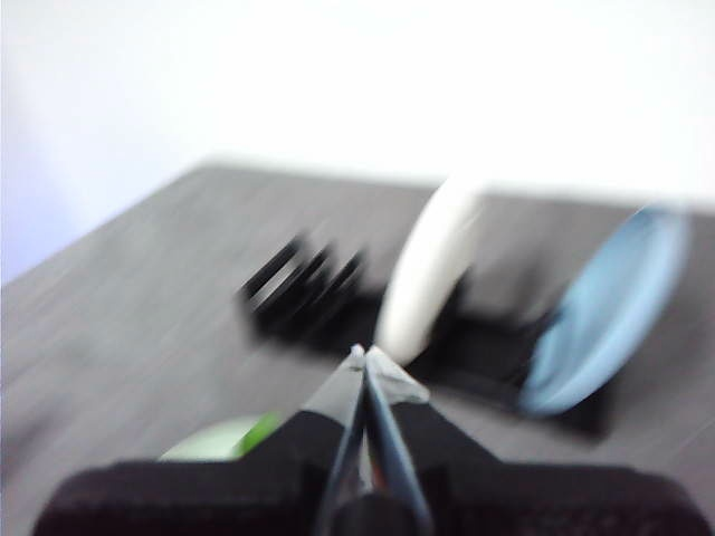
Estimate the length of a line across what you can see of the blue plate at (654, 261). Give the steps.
Real size ~ 19.3 cm
Edge pixels: (538, 414), (673, 212)
Apparent size = sqrt((673 - 538)**2 + (414 - 212)**2) = 243 px
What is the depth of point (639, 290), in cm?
33.4
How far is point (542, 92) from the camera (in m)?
0.71
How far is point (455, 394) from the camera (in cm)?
50.5
